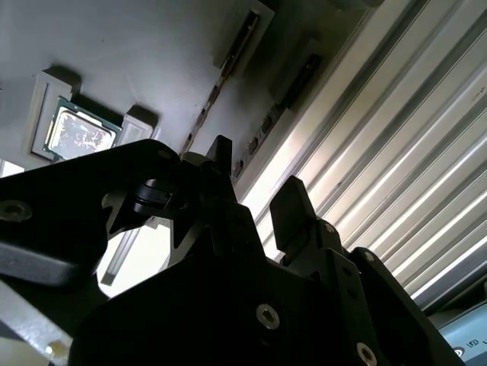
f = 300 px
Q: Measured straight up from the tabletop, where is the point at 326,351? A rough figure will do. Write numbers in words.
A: Fourteen centimetres
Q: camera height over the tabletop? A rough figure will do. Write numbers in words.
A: Eighteen centimetres
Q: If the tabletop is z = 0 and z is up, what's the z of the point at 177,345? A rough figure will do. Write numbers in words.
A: Fifteen centimetres
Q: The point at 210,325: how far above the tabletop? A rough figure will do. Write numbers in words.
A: Fourteen centimetres
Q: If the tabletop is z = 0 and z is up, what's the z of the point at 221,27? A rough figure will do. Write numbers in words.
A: Zero centimetres
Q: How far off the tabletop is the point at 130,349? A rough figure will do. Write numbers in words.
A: Fifteen centimetres
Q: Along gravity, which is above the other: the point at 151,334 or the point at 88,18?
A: The point at 151,334
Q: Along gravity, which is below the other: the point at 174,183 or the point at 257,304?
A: The point at 174,183
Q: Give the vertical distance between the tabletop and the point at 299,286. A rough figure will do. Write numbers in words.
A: Thirteen centimetres
